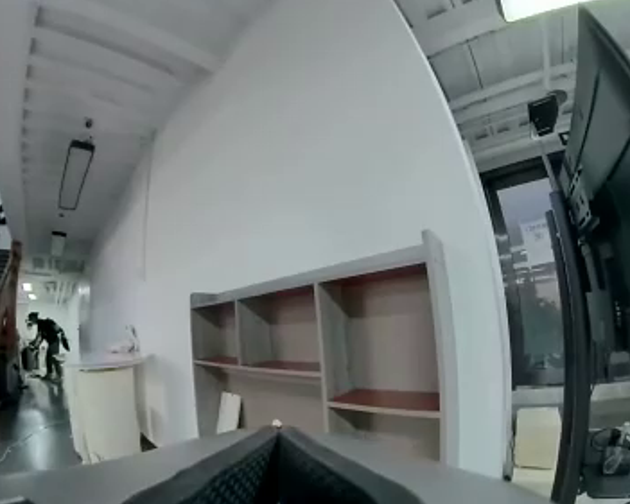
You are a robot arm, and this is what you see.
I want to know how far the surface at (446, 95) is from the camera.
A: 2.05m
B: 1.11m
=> A
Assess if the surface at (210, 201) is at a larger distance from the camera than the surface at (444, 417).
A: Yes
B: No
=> A
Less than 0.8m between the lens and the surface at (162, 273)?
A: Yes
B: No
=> B
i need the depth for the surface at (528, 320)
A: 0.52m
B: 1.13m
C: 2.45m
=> C
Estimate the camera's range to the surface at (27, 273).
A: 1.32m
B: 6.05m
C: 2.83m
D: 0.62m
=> C
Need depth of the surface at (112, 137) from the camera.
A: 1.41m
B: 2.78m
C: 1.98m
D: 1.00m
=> C
